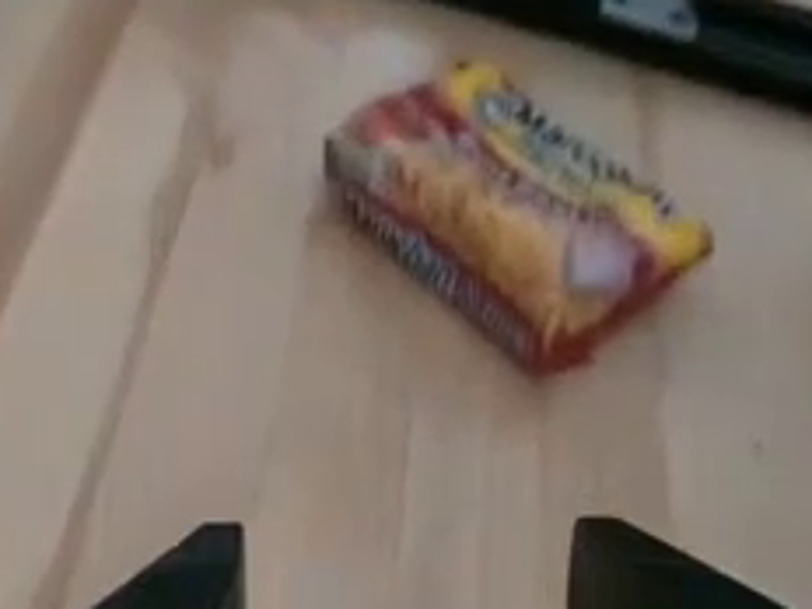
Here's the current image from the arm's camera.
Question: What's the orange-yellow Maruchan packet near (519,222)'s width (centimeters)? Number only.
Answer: 12.5

